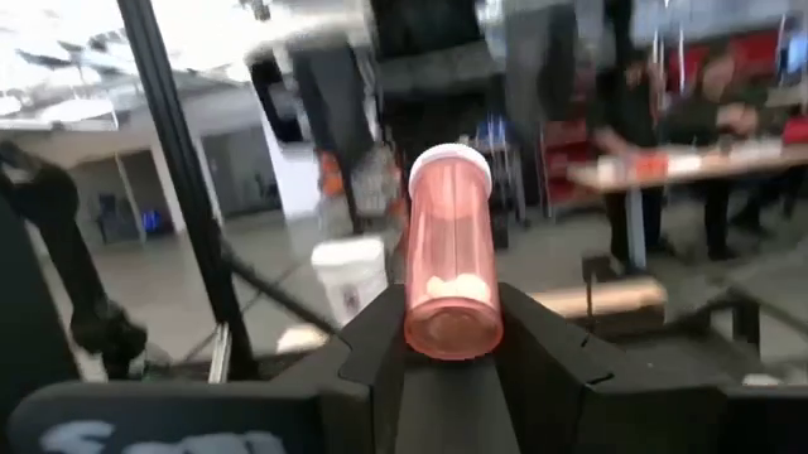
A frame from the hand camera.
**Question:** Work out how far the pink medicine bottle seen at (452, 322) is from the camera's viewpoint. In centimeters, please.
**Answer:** Estimated at 9.1 cm.

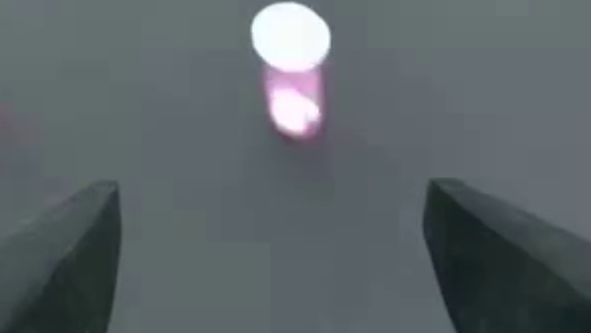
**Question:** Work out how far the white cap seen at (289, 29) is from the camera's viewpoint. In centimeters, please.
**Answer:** Estimated at 25.3 cm.

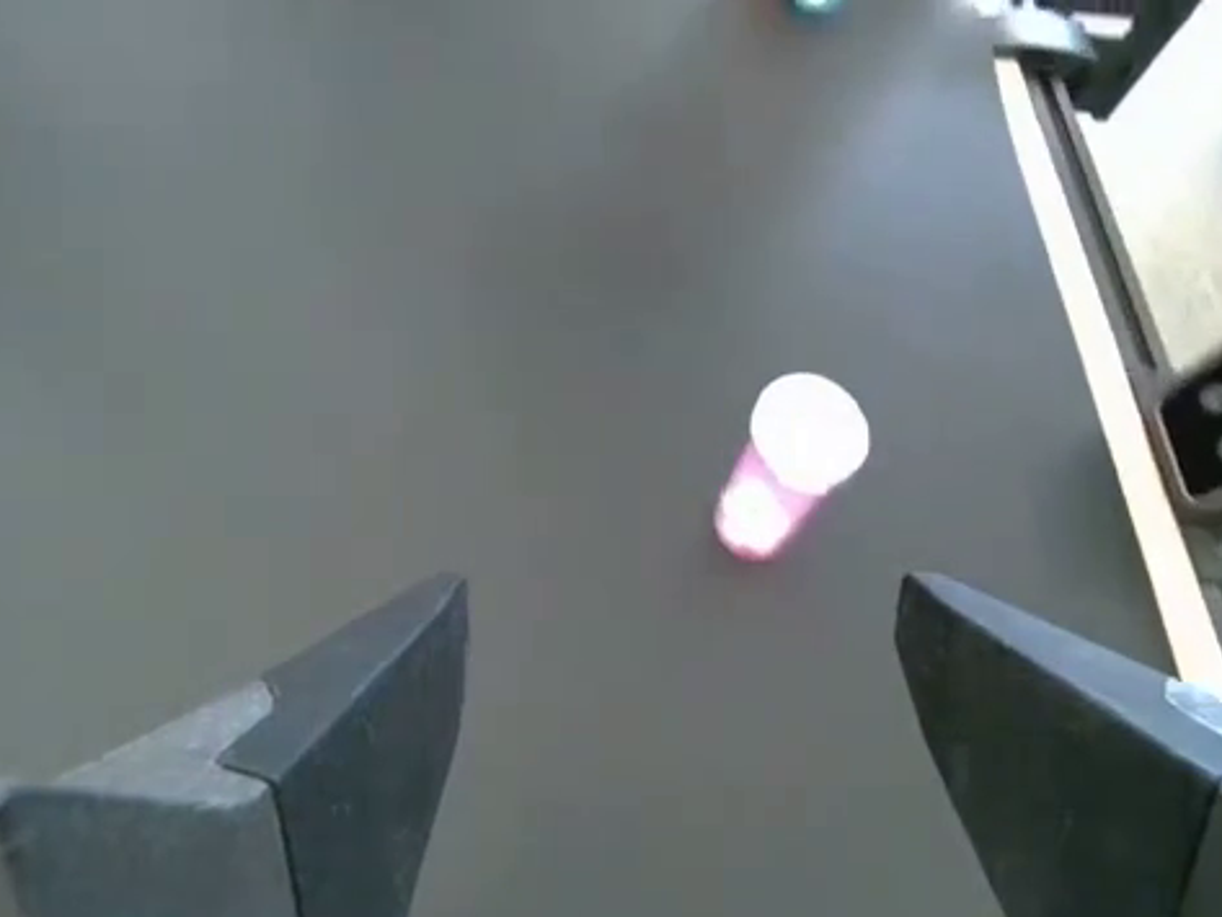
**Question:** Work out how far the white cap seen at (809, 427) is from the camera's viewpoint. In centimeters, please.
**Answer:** Estimated at 20.3 cm.

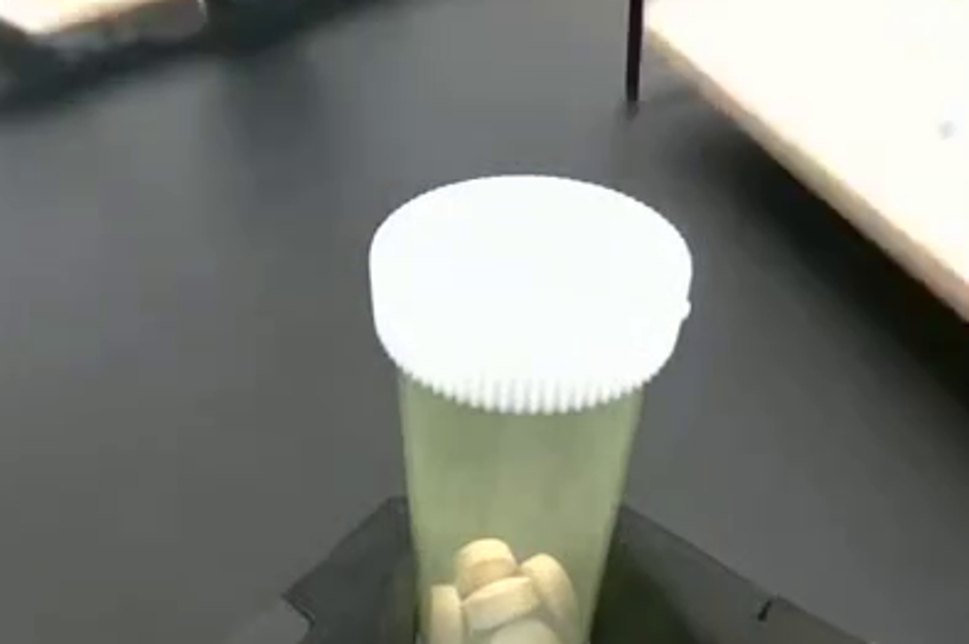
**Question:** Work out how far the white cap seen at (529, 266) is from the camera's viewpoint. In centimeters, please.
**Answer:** Estimated at 7.5 cm.

